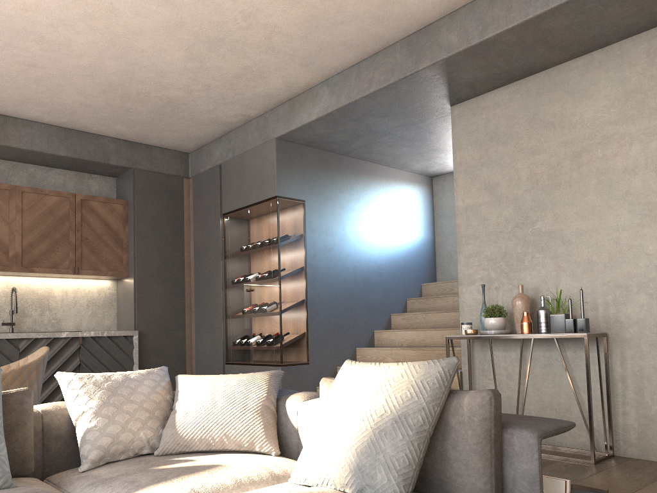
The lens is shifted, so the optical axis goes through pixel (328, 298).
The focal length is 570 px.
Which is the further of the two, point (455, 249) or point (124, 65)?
point (455, 249)

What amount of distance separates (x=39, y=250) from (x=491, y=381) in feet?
14.9

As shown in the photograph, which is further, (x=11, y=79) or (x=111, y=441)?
(x=11, y=79)

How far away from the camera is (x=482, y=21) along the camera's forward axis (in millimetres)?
3728

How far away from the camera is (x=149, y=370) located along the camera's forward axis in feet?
8.66

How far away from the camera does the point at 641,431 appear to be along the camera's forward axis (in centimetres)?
364

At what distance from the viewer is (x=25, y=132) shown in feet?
18.3

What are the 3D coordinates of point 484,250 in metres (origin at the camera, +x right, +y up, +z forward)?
(1.25, 0.39, 4.54)

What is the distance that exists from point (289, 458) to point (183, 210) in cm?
485

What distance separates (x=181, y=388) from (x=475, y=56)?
3.01 m

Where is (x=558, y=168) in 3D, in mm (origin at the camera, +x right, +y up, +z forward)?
(1660, 938, 4089)

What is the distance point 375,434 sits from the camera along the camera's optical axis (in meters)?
1.69

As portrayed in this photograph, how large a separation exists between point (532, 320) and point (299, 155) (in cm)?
279

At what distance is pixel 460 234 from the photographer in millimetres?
4715

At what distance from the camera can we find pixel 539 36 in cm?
369

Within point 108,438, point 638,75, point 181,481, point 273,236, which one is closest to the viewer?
point 181,481

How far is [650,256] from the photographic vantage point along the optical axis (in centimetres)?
362

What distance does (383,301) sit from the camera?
6314 millimetres

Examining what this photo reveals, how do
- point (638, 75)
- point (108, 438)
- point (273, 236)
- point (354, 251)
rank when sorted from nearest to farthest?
point (108, 438)
point (638, 75)
point (273, 236)
point (354, 251)

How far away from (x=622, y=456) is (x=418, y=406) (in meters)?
2.73

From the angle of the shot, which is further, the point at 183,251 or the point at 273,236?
the point at 183,251

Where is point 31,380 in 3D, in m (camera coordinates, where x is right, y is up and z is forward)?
(-1.81, -0.50, 3.46)

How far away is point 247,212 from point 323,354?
64.8 inches
